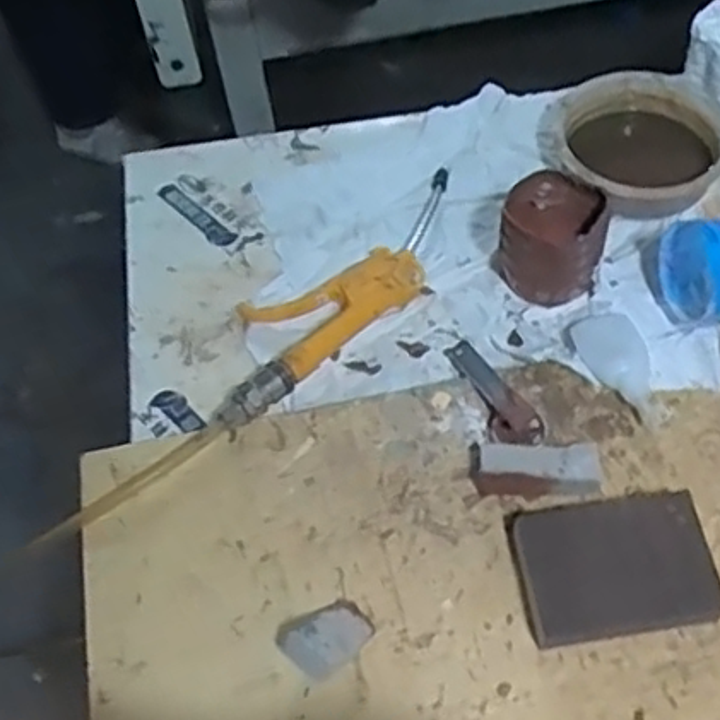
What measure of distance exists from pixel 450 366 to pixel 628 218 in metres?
0.179

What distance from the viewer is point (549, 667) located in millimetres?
499

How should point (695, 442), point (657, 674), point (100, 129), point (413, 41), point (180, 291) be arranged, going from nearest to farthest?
point (657, 674) < point (695, 442) < point (180, 291) < point (413, 41) < point (100, 129)

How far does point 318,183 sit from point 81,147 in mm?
1371

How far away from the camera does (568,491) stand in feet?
1.794

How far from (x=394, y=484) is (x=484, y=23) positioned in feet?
4.289

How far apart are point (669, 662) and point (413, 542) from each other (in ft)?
0.502

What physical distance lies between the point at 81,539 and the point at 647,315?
394 millimetres

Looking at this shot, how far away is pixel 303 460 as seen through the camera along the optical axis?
1.920ft

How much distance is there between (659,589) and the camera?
1.613ft

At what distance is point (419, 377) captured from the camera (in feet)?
2.060

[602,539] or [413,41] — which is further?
[413,41]

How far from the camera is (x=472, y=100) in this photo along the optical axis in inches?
30.15

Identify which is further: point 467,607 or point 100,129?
point 100,129

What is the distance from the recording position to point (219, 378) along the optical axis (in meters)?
0.639

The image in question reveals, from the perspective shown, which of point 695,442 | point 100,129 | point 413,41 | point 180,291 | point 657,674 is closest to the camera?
point 657,674

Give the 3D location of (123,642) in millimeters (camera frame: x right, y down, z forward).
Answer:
(-129, 155, 524)

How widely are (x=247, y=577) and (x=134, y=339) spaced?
0.661 ft

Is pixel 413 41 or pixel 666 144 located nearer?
pixel 666 144

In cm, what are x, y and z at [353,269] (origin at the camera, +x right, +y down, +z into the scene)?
(-0.4, -6.1, 65.6)

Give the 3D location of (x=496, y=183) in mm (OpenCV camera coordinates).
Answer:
(103, -132, 722)

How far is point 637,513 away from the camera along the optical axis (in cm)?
52.3

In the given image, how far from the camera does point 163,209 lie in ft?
2.411
